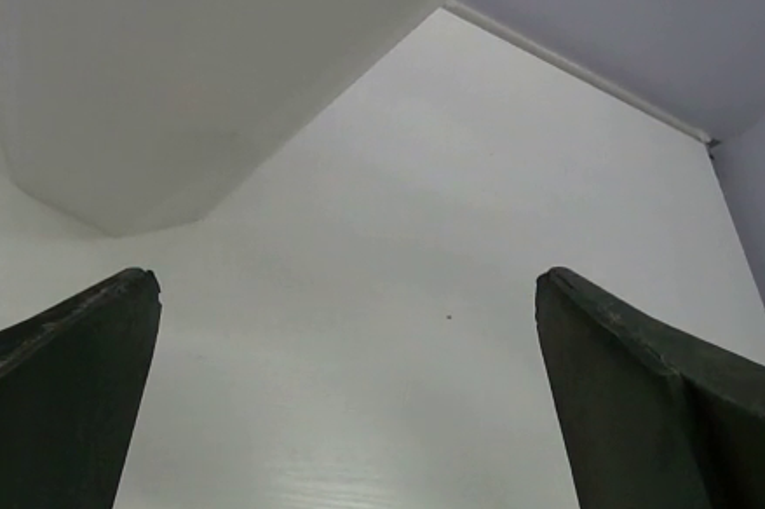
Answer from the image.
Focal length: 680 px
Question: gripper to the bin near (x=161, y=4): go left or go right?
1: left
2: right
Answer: 1

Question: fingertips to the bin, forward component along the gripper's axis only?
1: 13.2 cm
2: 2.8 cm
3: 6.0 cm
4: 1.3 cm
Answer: 1

